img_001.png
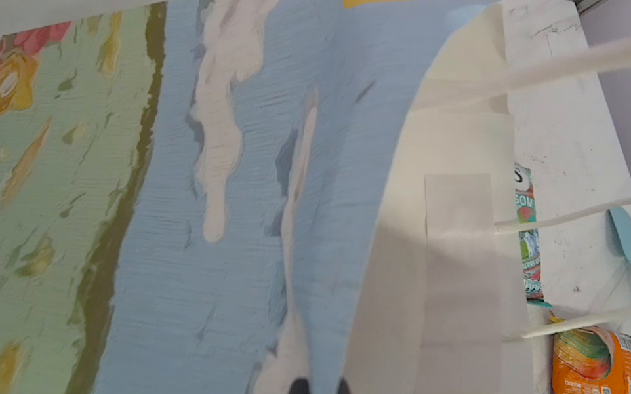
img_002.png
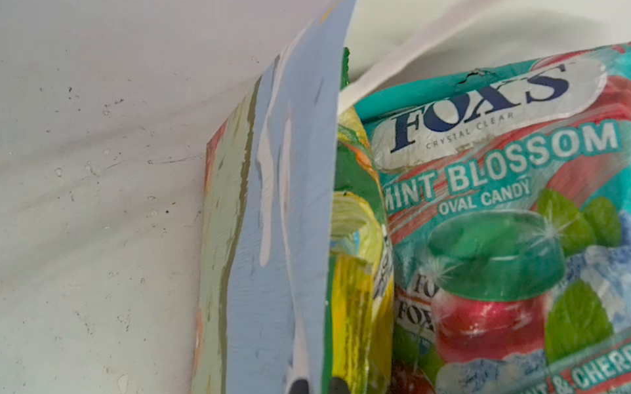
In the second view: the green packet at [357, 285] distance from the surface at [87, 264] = 23.2 cm
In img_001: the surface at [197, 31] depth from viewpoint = 16.2 cm
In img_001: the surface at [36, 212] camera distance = 17.2 cm
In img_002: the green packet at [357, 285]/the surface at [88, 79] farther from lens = The surface at [88, 79]
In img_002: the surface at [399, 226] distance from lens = 18.4 cm
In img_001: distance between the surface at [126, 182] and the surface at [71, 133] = 4.7 cm
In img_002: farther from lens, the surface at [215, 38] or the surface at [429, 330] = The surface at [215, 38]
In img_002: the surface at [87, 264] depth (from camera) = 30.9 cm
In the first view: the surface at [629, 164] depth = 70.7 cm
